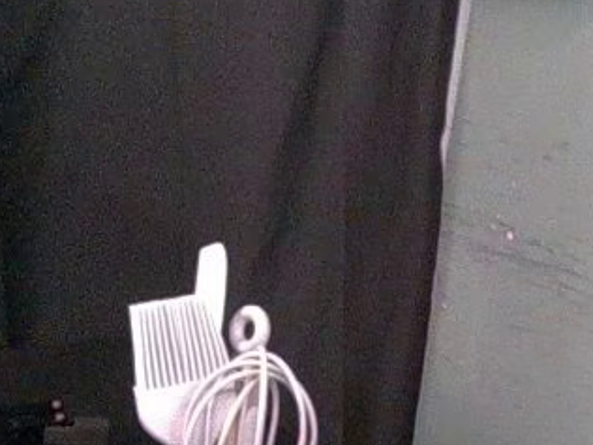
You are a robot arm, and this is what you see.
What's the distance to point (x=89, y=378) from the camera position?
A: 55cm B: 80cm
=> B
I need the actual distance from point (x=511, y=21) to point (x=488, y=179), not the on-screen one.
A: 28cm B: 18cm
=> B
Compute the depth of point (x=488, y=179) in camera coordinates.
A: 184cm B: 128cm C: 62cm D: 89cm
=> D
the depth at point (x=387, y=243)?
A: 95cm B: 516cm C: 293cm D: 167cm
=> A
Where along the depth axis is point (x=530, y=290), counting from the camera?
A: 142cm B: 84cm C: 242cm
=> B
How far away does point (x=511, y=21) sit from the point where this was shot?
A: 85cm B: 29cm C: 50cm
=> A
